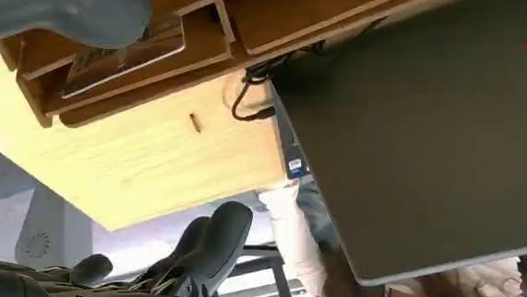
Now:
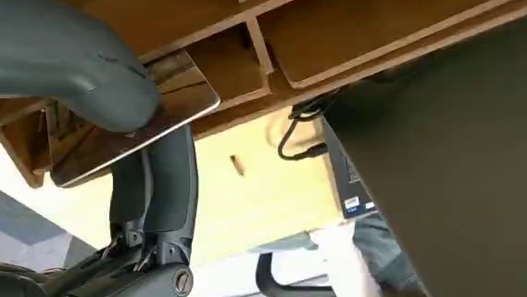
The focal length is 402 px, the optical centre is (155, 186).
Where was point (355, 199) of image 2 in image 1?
[297, 161]
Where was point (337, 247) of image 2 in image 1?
[282, 207]
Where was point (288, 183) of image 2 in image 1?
[239, 143]
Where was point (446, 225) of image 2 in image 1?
[351, 171]
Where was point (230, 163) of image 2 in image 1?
[189, 121]
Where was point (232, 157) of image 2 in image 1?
[192, 115]
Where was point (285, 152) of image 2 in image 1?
[238, 113]
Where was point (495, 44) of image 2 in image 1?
[412, 29]
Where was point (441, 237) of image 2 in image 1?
[346, 179]
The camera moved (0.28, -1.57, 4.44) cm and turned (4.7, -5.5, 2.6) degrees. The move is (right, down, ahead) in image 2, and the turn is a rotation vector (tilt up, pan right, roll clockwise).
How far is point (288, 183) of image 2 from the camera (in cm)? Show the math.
Match in image 1: (239, 143)
Lens distortion: small
Without the rotation = (239, 143) rotated by (-4.7, 5.5, -2.6) degrees = (278, 171)
Shift in y = 171 - 183 = -12 px
Pixels from centre = 171 - 186 = -15 px
Depth = (focal length · move down - pixels from centre · move ahead) / shift = (402 · (-1.57) - (-15) · 4.44) / (-12) = (-631.14 - (-66.6)) / (-12) = -564.54 / (-12) = 47.0 cm
